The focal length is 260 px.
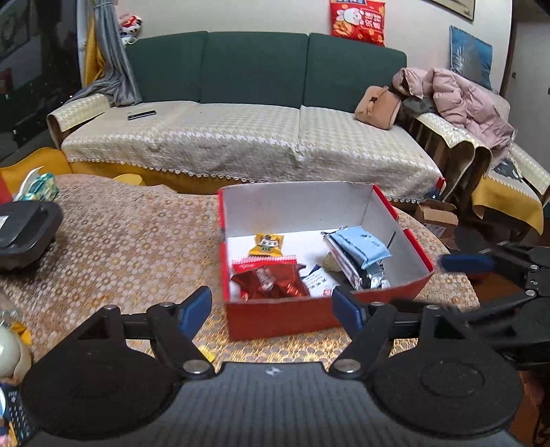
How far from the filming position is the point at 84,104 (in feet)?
3.62

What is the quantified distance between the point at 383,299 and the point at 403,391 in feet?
0.89

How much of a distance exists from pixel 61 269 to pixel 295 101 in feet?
4.68

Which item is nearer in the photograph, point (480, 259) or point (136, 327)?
point (136, 327)

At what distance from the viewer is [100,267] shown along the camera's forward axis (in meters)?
0.39

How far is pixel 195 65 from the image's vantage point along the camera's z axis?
130.9cm

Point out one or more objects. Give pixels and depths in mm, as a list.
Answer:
- pale blue pouch [364, 246]: 344 mm
- yellow candy packet [267, 245]: 432 mm
- green sofa [258, 69]: 1308 mm
- red foil packet [272, 280]: 305 mm
- table [131, 241]: 443 mm

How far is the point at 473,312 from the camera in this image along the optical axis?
0.330 feet

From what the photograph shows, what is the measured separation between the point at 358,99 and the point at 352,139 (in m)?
0.51

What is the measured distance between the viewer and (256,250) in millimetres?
430

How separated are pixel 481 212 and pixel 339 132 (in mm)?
879

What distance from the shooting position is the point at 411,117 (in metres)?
1.18

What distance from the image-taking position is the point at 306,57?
4.107ft

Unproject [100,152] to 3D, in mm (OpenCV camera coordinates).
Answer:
(-861, -383, 1037)

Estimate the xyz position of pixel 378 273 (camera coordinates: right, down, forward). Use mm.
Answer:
(149, 63, 338)

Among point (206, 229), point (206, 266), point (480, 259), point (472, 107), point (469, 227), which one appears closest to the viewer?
point (480, 259)

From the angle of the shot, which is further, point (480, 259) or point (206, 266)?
point (206, 266)

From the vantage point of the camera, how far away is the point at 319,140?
3.282 feet
